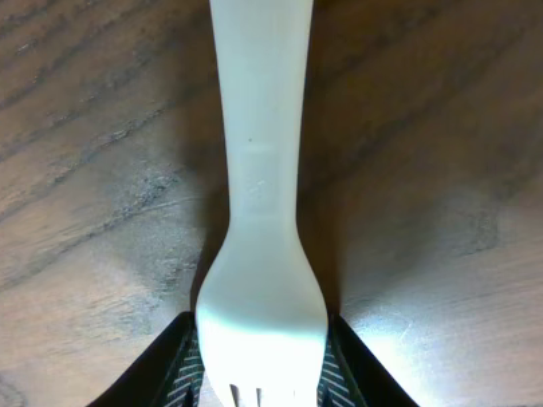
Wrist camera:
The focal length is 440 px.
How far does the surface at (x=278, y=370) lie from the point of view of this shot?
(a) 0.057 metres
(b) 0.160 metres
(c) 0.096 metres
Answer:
(c) 0.096 metres
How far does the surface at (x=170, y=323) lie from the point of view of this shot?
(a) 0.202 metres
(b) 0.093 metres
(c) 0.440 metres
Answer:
(b) 0.093 metres
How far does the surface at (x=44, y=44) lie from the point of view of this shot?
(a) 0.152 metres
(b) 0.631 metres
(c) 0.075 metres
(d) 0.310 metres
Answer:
(c) 0.075 metres
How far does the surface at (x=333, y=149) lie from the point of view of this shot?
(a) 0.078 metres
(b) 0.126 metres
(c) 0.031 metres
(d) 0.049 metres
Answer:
(a) 0.078 metres
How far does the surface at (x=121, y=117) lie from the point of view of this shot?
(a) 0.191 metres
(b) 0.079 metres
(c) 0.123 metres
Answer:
(b) 0.079 metres
